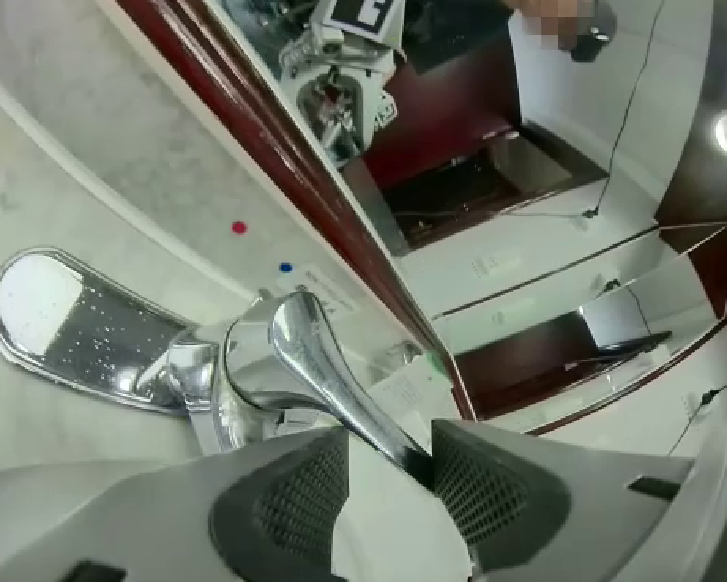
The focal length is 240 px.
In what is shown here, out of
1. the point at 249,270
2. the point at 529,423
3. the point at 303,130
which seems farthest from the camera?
the point at 529,423

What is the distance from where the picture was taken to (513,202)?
3.156ft

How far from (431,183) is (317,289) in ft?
5.69

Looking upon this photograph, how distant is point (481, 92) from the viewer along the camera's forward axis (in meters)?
1.07

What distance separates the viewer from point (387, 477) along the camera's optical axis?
11.97 inches

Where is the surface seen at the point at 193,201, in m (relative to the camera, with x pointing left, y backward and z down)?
(0.115, -0.140, -0.060)

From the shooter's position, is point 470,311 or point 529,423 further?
point 470,311

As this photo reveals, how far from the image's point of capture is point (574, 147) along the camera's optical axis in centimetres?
92.4

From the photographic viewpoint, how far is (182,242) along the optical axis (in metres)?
0.16

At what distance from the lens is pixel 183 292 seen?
16.3 cm

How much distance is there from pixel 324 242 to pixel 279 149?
75 mm

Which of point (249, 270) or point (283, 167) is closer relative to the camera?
point (283, 167)

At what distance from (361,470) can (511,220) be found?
3.560ft

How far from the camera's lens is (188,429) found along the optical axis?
125 millimetres

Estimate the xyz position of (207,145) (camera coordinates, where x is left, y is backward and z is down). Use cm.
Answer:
(9.1, -11.4, -8.3)

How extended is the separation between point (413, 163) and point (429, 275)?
89.2 centimetres

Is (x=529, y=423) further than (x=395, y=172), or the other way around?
(x=395, y=172)

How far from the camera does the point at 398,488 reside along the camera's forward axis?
0.32 metres

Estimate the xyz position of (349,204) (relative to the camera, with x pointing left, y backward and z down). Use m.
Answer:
(0.011, -0.168, -0.063)

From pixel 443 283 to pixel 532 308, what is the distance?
0.36 metres

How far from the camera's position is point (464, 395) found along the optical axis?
0.52 meters

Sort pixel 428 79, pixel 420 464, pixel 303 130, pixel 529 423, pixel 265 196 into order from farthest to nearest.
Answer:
1. pixel 428 79
2. pixel 529 423
3. pixel 265 196
4. pixel 303 130
5. pixel 420 464

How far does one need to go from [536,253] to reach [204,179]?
1031 mm
